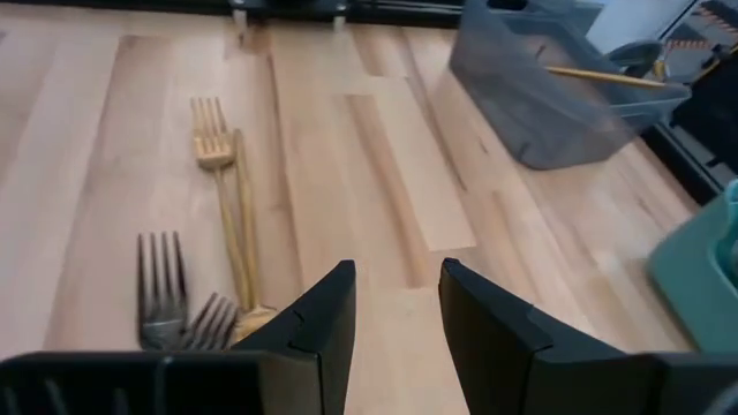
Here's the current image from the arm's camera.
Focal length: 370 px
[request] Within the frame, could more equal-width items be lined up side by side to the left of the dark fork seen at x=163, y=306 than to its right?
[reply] no
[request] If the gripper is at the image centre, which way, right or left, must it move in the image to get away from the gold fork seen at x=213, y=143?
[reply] right
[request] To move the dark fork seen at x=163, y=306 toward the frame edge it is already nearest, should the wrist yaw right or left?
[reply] right
